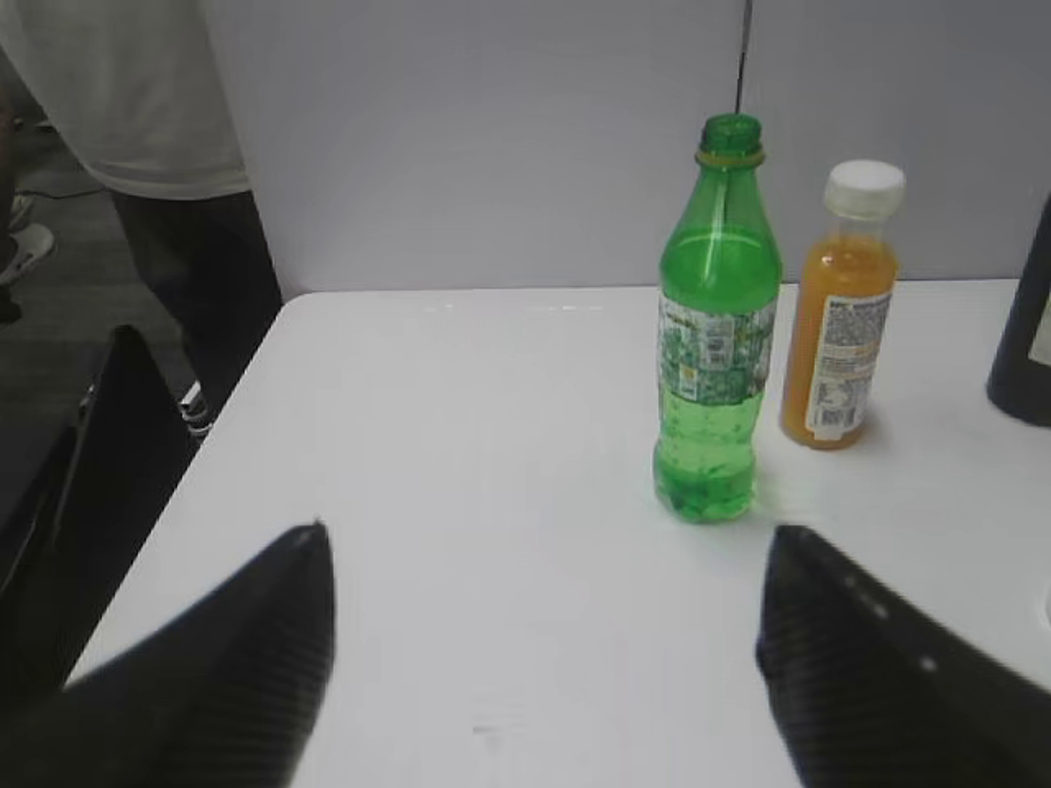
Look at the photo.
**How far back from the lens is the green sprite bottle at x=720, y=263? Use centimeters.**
Roughly 38.7 cm.

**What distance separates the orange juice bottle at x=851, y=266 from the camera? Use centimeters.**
Maybe 46.1 cm.

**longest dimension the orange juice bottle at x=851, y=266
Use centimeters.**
18.1 cm or so.

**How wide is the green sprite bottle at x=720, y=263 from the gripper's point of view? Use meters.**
It measures about 0.055 m.

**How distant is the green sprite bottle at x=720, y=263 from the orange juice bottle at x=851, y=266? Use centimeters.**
Just about 11.8 cm.

